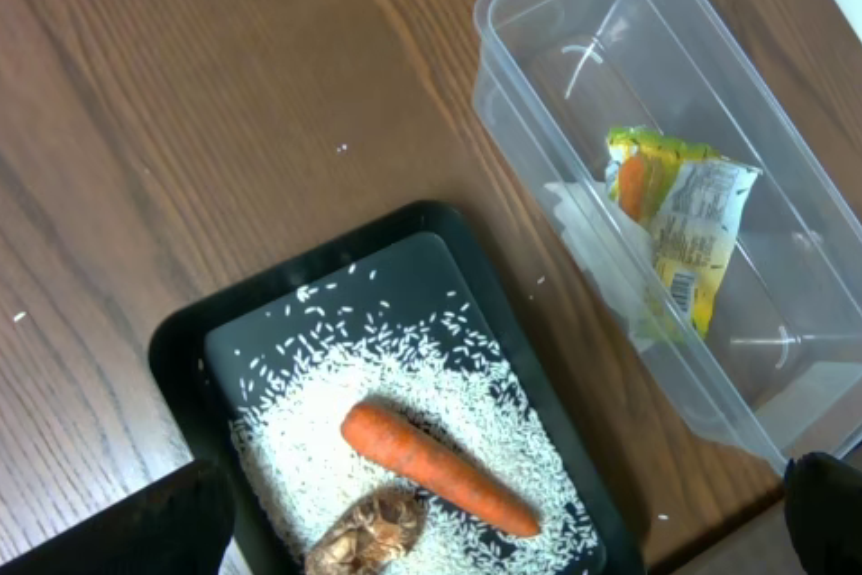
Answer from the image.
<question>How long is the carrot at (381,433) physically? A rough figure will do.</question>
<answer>13 cm</answer>
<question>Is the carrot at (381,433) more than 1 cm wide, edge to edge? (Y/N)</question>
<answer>Y</answer>
